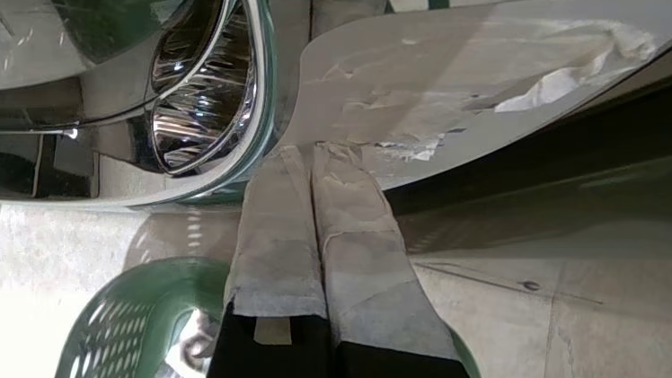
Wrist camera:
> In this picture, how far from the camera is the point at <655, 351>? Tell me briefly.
I'd say 31.5 inches.
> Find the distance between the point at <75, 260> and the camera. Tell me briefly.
About 24.9 inches.
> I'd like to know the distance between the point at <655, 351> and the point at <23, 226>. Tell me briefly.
Estimated: 31.6 inches.
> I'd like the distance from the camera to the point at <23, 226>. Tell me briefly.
Its depth is about 24.6 inches.
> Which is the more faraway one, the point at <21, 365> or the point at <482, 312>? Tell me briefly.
The point at <482, 312> is the more distant one.
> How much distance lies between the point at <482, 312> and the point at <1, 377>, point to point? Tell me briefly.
22.7 inches or so.
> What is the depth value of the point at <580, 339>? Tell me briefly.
About 30.7 inches from the camera.
